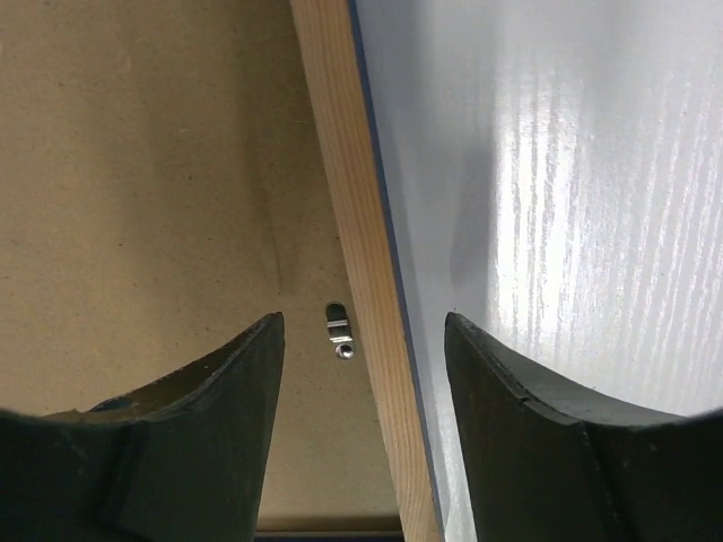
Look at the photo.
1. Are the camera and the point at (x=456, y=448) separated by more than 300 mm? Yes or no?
No
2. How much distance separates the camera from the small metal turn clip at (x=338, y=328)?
Around 165 mm
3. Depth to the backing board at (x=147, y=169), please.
Around 154 mm
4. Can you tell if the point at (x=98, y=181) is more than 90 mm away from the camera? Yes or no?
Yes
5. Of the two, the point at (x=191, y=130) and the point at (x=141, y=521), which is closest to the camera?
The point at (x=141, y=521)
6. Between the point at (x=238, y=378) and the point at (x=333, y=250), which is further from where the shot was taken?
The point at (x=333, y=250)
